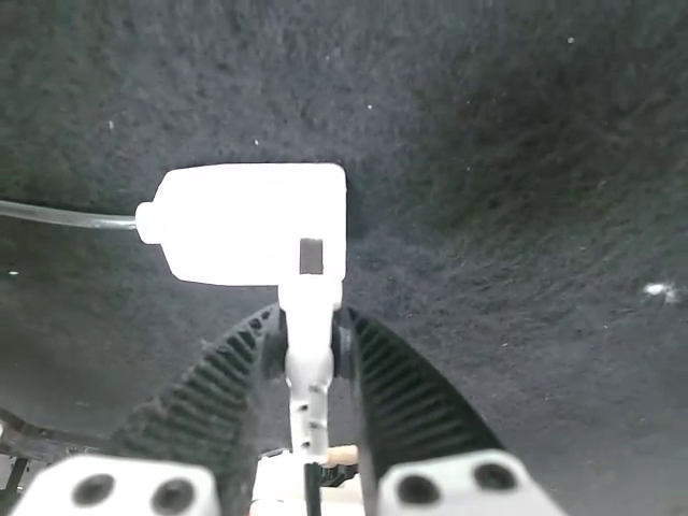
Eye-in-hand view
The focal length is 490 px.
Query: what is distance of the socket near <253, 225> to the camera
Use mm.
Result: 126 mm.
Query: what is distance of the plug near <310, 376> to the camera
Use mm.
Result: 127 mm.
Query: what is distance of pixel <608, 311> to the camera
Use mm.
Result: 164 mm.
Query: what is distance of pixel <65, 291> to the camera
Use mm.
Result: 172 mm.
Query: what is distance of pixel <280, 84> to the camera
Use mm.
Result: 111 mm.
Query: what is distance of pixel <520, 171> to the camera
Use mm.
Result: 126 mm.
